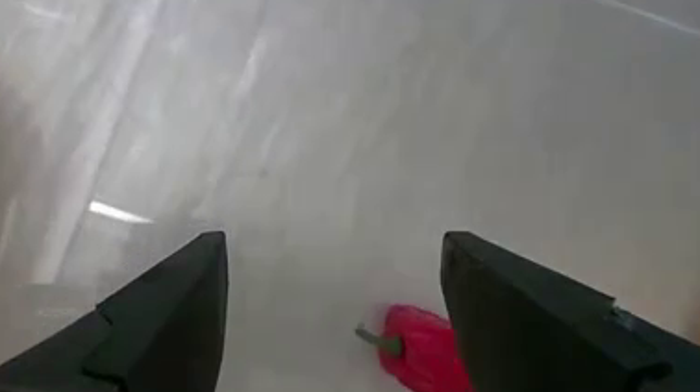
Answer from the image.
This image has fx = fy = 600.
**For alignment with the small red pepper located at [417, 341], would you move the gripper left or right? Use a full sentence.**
Compared with the jaws, the small red pepper located at [417, 341] is off to the right.

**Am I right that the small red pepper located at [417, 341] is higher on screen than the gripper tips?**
No.

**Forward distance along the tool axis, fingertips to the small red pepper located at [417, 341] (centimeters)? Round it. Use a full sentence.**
Ignoring sideways offset, the small red pepper located at [417, 341] is ahead of the fingertips along the approach axis by 4 centimeters.

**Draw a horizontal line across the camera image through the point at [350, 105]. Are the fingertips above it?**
No.

